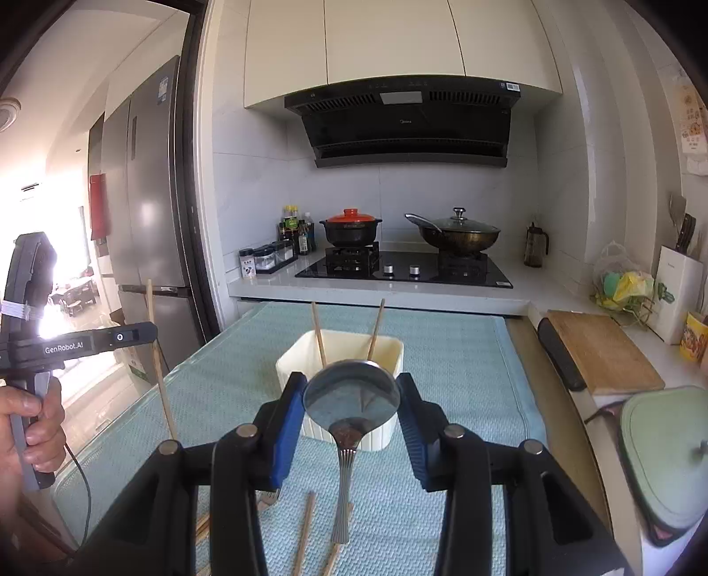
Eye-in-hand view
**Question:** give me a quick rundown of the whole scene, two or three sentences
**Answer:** It's a kitchen seen through a wide-angle camera, with a gripper holding a metal spoon over a table with a light blue-green cloth. A white container with sticks in it sits on the cloth, and more sticks lie nearby. Behind it are a black stove with two lidded pans, a black range hood and a counter with a cutting board, and a hand holds another gripper device at the left.

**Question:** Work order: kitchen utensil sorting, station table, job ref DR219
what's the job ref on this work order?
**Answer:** The job ref is DR219.

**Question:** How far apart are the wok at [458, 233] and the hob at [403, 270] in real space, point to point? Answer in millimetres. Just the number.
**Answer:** 243

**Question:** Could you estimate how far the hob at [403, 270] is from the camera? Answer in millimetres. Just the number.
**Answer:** 957

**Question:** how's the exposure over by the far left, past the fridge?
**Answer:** Very bright, blown out

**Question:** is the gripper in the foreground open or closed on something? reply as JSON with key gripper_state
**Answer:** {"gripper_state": "closed on something"}

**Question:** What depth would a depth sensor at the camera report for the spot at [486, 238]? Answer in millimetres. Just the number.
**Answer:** 830

